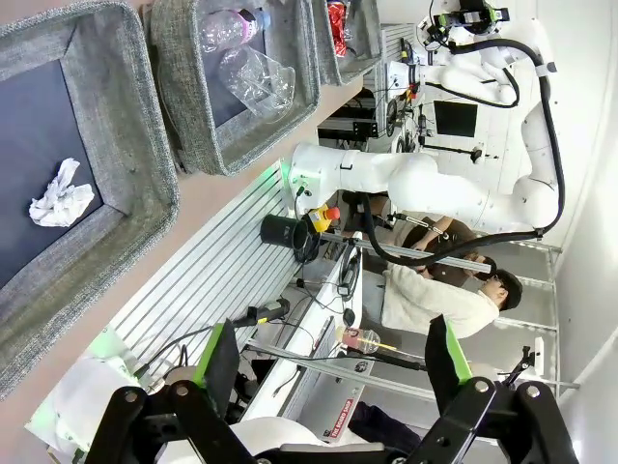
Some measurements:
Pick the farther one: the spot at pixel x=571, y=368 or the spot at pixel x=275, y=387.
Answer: spot at pixel x=571, y=368
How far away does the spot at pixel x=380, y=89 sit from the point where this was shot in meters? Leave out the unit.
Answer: 1.795
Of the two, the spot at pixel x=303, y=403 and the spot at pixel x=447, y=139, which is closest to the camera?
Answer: spot at pixel x=303, y=403
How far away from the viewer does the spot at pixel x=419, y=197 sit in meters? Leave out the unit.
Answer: 0.813
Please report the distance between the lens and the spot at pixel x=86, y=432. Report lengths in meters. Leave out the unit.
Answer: 0.367
